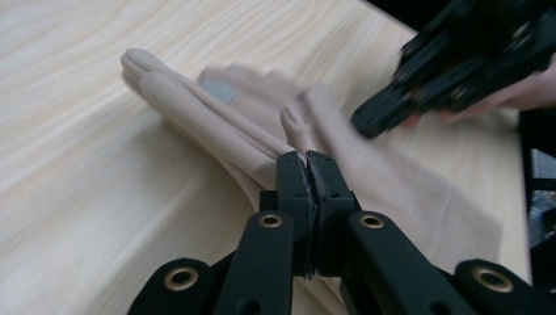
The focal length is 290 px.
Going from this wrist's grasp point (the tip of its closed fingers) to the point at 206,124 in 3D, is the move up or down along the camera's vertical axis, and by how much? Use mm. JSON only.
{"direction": "up", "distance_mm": 21}

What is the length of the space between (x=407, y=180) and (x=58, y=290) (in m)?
0.223

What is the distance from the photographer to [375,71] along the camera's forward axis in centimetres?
29.8

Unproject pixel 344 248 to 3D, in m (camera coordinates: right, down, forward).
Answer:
(0.018, 0.024, 0.076)

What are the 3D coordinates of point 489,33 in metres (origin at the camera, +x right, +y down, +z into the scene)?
(0.135, -0.079, 0.180)

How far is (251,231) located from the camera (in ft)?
0.224

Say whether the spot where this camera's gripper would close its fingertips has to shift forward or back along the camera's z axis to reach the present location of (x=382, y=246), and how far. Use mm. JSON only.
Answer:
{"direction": "back", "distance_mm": 51}

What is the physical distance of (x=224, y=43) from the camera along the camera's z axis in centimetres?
24.7

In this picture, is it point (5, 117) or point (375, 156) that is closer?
point (5, 117)

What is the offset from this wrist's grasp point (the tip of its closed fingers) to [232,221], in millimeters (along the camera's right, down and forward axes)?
(-36, 29, 50)

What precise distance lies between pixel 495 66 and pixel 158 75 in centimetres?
19.2

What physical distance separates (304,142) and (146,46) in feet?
0.484

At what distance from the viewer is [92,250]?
0.442 feet

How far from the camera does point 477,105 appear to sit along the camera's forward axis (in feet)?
0.694

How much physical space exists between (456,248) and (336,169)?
16.1 centimetres

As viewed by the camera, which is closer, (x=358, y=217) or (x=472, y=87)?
(x=358, y=217)

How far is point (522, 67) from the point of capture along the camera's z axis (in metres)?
0.169

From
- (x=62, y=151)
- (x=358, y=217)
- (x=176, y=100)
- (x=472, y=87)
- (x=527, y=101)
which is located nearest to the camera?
(x=358, y=217)

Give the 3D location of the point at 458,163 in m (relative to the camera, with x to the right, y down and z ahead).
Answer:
(0.163, 0.005, 0.256)

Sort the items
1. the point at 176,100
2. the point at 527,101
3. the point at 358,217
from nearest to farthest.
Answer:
the point at 358,217, the point at 176,100, the point at 527,101

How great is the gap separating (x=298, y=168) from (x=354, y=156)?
113 millimetres

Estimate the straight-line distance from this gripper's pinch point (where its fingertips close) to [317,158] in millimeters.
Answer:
12

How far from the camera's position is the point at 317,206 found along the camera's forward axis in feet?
0.270

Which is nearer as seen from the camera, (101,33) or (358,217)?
(358,217)

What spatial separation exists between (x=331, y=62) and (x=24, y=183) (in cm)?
25.2

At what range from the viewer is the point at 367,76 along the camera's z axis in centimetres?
28.9

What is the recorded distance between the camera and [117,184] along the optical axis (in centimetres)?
15.5
